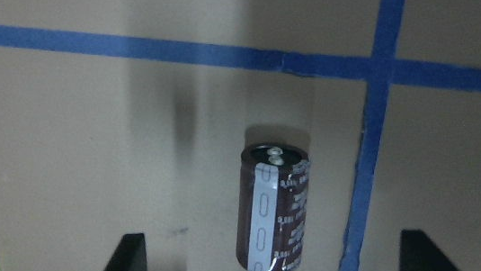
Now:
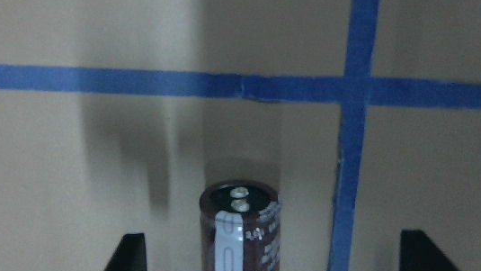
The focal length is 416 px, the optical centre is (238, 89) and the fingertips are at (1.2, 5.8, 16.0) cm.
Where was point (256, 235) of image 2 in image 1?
[288, 184]
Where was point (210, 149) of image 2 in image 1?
[251, 115]
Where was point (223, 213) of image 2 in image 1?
[262, 164]
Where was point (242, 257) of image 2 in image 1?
[275, 202]
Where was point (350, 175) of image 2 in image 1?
[371, 144]
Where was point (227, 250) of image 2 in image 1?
[264, 196]
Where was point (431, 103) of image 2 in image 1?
[447, 84]
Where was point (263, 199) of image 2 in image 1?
[296, 157]
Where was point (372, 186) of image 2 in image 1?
[390, 156]
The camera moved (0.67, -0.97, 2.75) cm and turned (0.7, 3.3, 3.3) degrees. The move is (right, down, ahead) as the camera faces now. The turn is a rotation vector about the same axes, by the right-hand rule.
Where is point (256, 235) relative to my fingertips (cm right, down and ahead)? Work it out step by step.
Same point in image 1: (288, 184)
Lens distortion: small
Without the rotation = (288, 184) rotated by (-0.7, -3.3, -3.3) degrees = (269, 186)
Disparity in y = 186 - 235 = -49 px
Pixels from centre = 186 - 89 = 97 px
Depth = (focal length * move down - pixels from centre * move ahead) / disparity = (416 * (-0.97) - 97 * 2.75) / (-49) = (-403.52 - 266.75) / (-49) = -670.27 / (-49) = 13.7 cm
Right of the camera = (x - centre x) * depth / focal length = (256 - 238) * 13.7 / 416 = 0.6 cm
Down from the camera = (y - centre y) * depth / focal length = (235 - 89) * 13.7 / 416 = 4.8 cm
From the fingertips = (right, down, depth) - fingertips = (0.6, 4.8, 13.7) - (1.2, 5.8, 16.0) = (-0.6, -1.0, -2.3) cm
Between the fingers? maybe
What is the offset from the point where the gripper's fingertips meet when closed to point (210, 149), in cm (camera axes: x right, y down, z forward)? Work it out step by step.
Same point in image 1: (251, 115)
Lens distortion: small
Without the rotation = (251, 115) rotated by (-0.7, -3.3, -3.3) degrees = (229, 120)
Disparity in y = 120 - 149 = -29 px
Pixels from centre = 120 - 89 = 31 px
Depth = (focal length * move down - pixels from centre * move ahead) / disparity = (416 * (-0.97) - 31 * 2.75) / (-29) = (-403.52 - 85.25) / (-29) = -488.77 / (-29) = 16.9 cm
Right of the camera = (x - centre x) * depth / focal length = (210 - 238) * 16.9 / 416 = -1.1 cm
Down from the camera = (y - centre y) * depth / focal length = (149 - 89) * 16.9 / 416 = 2.4 cm
From the fingertips = (right, down, depth) - fingertips = (-1.1, 2.4, 16.9) - (1.2, 5.8, 16.0) = (-2.3, -3.4, 0.9) cm
Between the fingers? no
